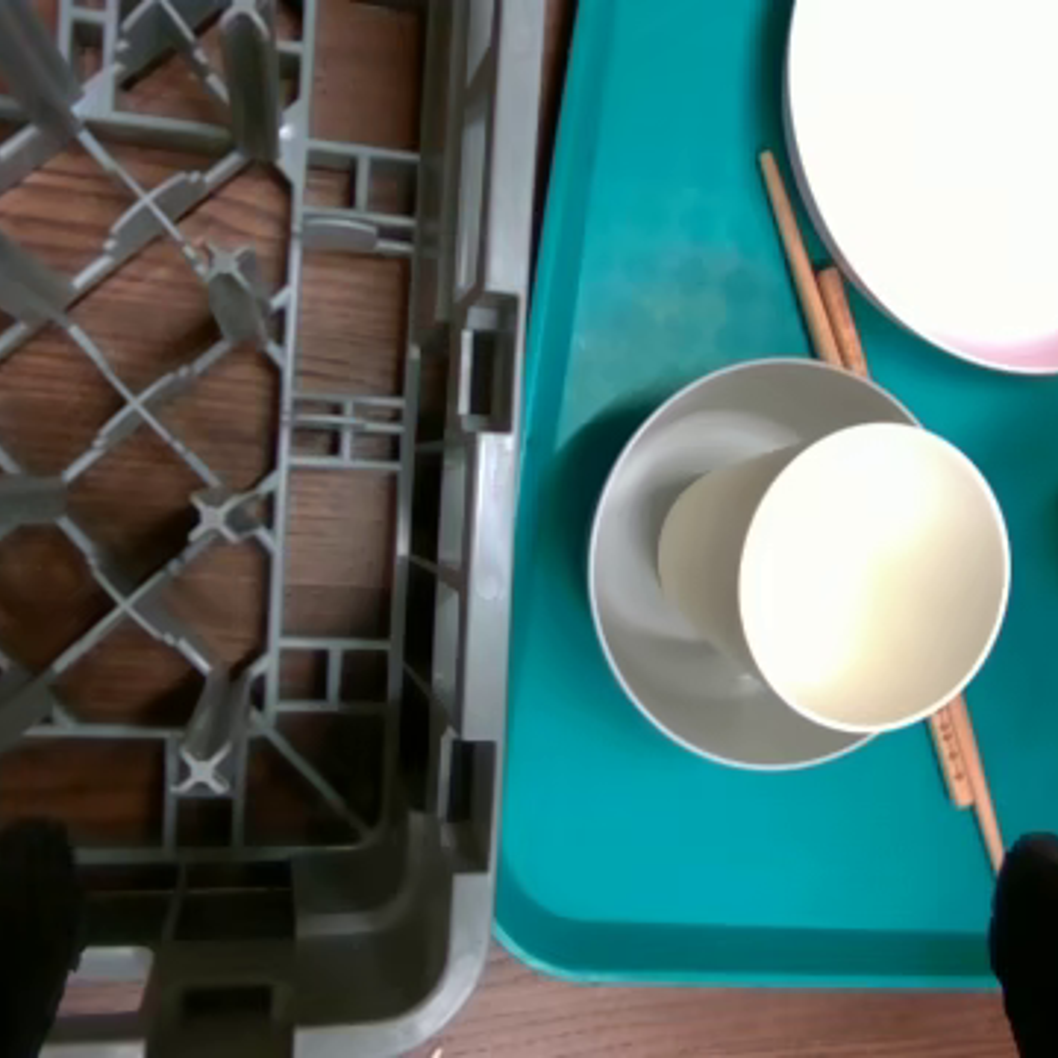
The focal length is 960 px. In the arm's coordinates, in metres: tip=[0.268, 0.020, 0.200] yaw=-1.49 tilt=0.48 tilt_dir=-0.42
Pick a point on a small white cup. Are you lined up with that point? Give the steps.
Small white cup: pixel (871, 574)
Going straight down, the gripper lands at: (375, 619)
Offset right in the image ≈ 0.117 m
Offset up in the image ≈ 0.020 m
Image right, in the arm's axes = (cos(yaw), sin(yaw)) = (cos(-1.49), sin(-1.49)) = (0.081, -0.997)
Image up, in the arm's axes = (-sin(yaw), cos(yaw)) = (0.997, 0.081)
Move = offset right * image right + offset up * image up = 0.117 * (0.081, -0.997) + 0.020 * (0.997, 0.081) = (0.029, -0.115) m
Target = tip + move = (0.268, 0.020) + (0.029, -0.115) = (0.297, -0.095) m
Length of the move = sqrt(0.029^2 + (-0.115)^2) = 0.119 m
Lined up (within 0.02 m)? 0.119 >= 0.02, so no
